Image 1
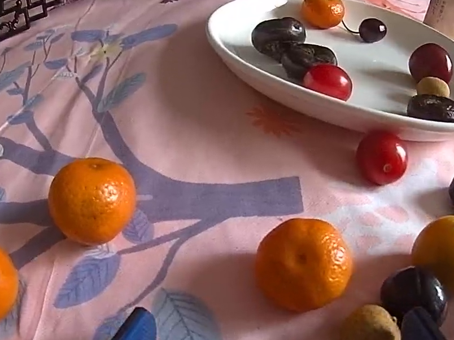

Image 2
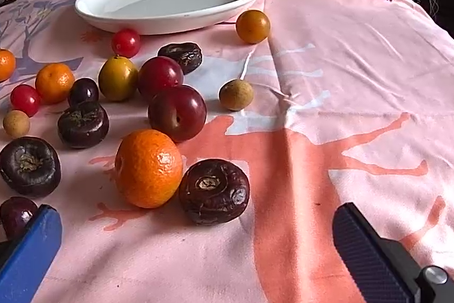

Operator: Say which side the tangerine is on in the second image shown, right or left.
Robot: left
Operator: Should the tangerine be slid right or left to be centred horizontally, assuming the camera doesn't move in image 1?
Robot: left
